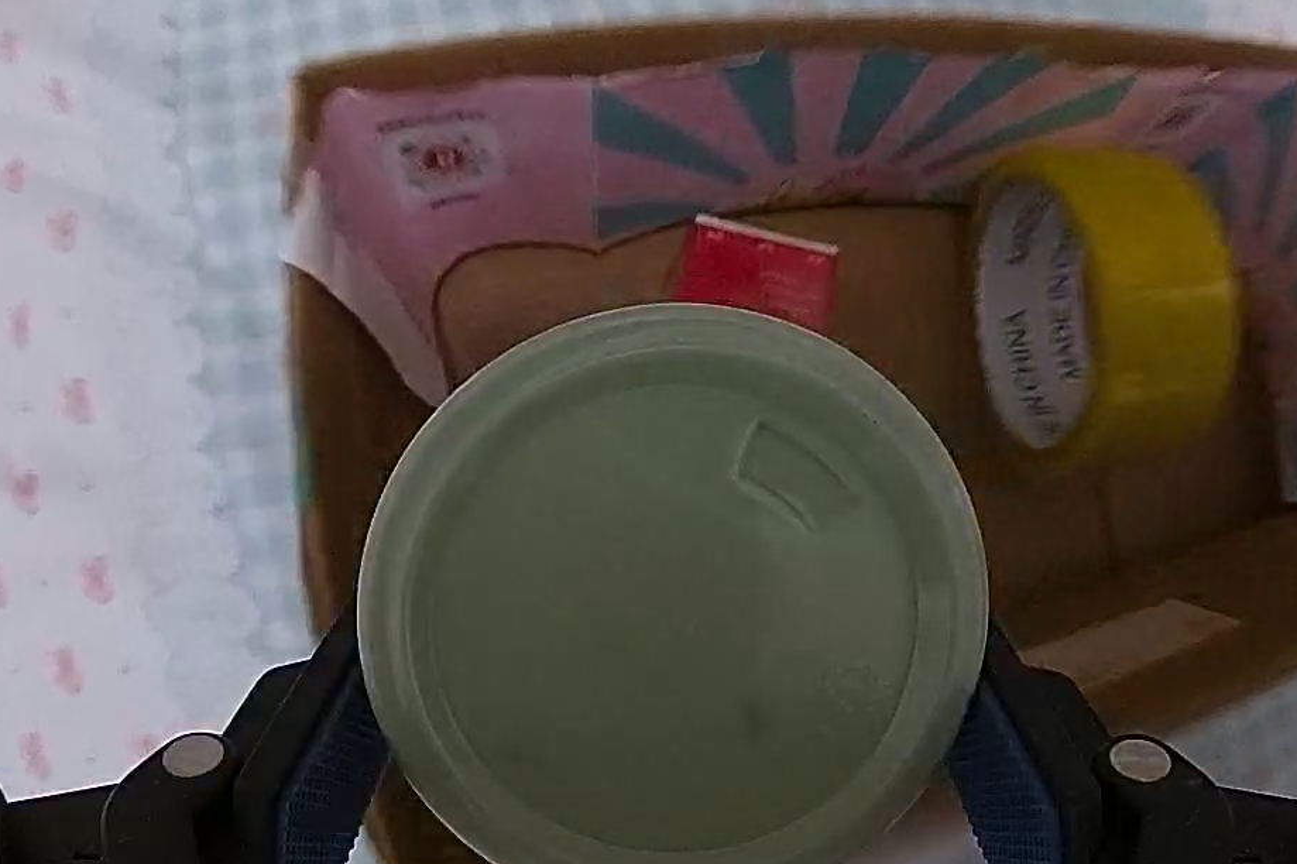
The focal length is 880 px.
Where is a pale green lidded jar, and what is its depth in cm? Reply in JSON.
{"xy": [671, 610], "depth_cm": 9.2}
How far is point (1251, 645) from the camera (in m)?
0.17
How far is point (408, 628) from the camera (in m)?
0.09
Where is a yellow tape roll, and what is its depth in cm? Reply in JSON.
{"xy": [1108, 292], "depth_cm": 18.1}
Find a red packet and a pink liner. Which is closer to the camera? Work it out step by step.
Red packet: at (762, 264), depth ≈ 22.2 cm
Pink liner: at (445, 165), depth ≈ 19.6 cm
Depths: 19.6 < 22.2
Answer: pink liner
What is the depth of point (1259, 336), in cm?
27.3
